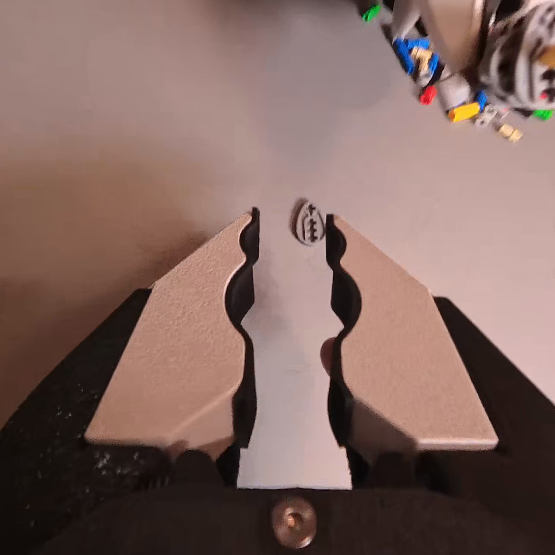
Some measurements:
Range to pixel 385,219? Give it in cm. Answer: 20.1 centimetres
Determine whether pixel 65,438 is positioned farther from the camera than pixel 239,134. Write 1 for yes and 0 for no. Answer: 0
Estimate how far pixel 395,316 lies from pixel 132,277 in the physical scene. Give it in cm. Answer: 13.7 centimetres
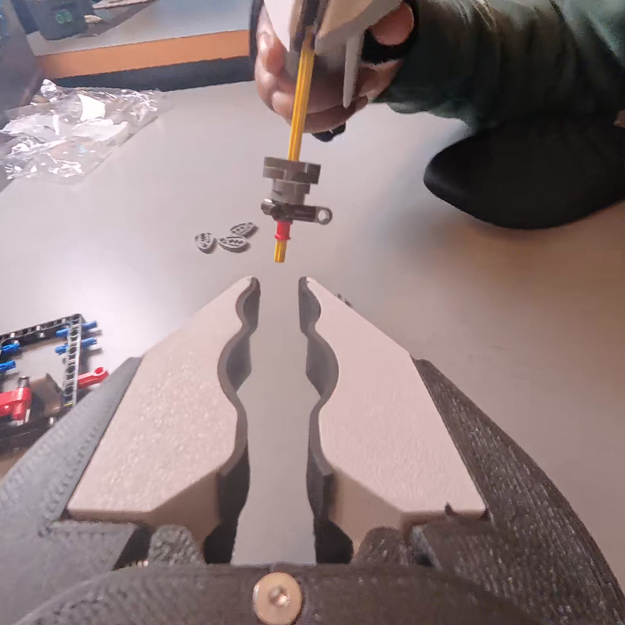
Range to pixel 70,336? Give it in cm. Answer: 24.0 centimetres
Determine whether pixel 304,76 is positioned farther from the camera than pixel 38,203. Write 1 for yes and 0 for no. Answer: 0
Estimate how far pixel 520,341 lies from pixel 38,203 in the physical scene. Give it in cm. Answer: 43.3 centimetres
